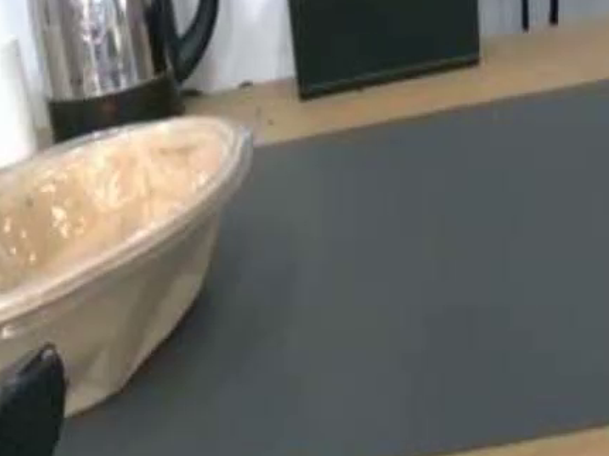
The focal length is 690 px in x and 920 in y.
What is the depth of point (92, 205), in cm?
41.3
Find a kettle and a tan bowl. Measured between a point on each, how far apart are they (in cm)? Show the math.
Kettle: at (115, 57), depth ≈ 71.1 cm
Tan bowl: at (133, 252), depth ≈ 27.7 cm
Offset in the image plane ≈ 20.0 cm
Depth offset = 71.1 - 27.7 = 43.4 cm
Total distance = √(offset in the image plane² + depth offset²) = √(20.0² + 43.4²) = 47.8 cm
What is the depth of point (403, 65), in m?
0.738
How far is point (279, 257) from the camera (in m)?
0.423
